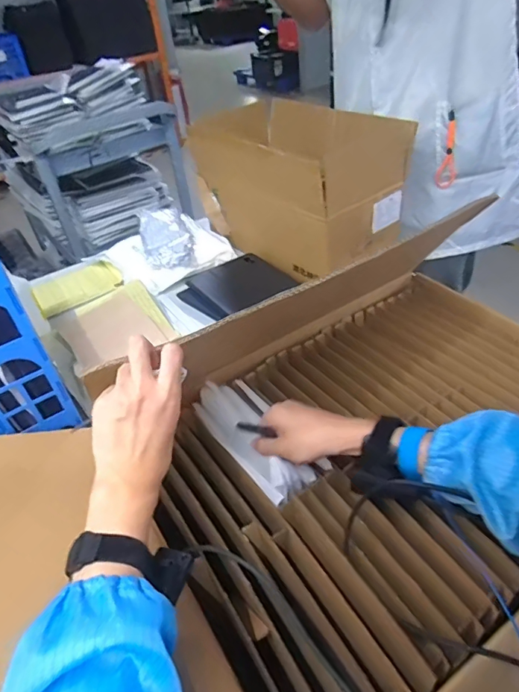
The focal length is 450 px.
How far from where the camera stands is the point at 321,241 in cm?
83.0

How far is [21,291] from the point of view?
820 mm

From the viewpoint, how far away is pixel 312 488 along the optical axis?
1.735 ft

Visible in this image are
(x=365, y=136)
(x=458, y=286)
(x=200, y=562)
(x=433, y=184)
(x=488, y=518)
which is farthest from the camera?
(x=458, y=286)

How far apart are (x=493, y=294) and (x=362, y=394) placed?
1.827 metres

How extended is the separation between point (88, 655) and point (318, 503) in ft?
1.034

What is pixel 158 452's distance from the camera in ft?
1.250

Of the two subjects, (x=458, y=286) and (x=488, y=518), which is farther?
(x=458, y=286)

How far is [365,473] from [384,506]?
0.051 m

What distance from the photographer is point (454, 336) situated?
0.707 meters

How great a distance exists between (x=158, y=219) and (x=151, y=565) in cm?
84.1

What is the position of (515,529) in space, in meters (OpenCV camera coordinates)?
(0.211, 0.151, 0.374)

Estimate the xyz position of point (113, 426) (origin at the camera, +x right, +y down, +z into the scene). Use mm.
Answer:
(-121, 67, 377)

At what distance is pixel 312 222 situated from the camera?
32.02 inches

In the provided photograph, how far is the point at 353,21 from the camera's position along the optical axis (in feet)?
3.116

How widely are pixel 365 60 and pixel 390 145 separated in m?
0.265

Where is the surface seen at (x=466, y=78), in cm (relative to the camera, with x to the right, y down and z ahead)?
(41.8, -54.1, 91.6)

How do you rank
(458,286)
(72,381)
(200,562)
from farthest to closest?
(458,286), (72,381), (200,562)

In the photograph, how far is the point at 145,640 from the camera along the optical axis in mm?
267

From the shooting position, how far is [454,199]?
3.226 ft

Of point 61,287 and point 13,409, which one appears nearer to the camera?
point 13,409

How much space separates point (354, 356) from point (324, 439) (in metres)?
0.241

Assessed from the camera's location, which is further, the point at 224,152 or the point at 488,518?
the point at 224,152
